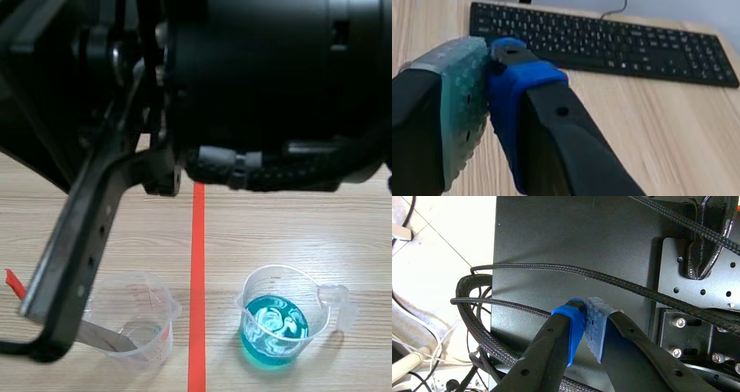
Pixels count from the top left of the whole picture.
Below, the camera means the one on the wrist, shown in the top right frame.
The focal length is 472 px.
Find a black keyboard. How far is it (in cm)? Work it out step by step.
Pixel: (605, 43)
Endpoints: (470, 26), (731, 65)
Size in pixels = √((731 − 470)² + (65 − 26)²) = 264 px
Real size ≈ 40.5 cm
Distance from the camera = focal length × real size / size in pixels = 472 × 40.5 / 264 = 72.4 cm
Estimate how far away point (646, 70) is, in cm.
68.4
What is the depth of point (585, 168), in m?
0.073
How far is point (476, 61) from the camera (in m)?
0.119
